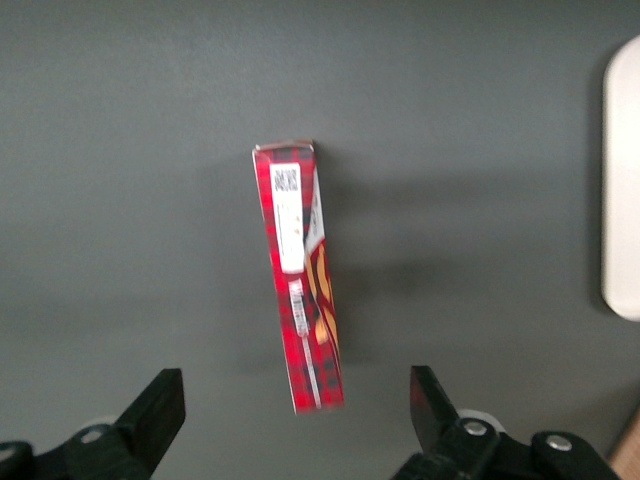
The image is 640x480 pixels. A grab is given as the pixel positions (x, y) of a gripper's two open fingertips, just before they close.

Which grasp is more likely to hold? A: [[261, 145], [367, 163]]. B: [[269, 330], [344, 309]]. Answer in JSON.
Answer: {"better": "B", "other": "off_balance"}

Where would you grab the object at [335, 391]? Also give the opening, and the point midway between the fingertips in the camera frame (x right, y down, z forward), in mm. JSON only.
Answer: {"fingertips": [[267, 285], [329, 278]], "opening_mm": 49, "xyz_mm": [-19, 29, 306]}

